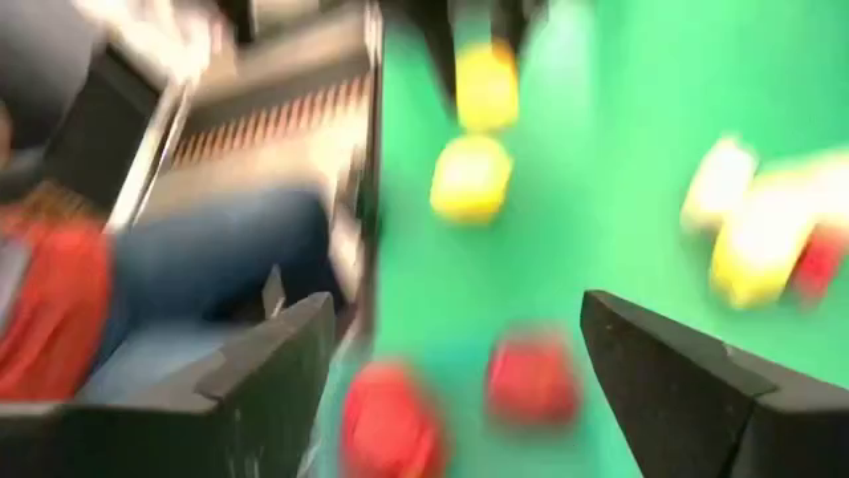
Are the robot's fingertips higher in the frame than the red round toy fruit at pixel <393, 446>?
Yes.

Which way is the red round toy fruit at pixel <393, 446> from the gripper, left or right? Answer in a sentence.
With the gripper as reference, the red round toy fruit at pixel <393, 446> sits to the left.

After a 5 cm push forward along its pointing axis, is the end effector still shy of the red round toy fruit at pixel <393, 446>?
yes

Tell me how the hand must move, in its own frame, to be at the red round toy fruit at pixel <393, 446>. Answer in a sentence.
The TCP reaches the red round toy fruit at pixel <393, 446> after a tool-frame translation of 3.1 cm to the left, 15.6 cm down and 10.6 cm forward.

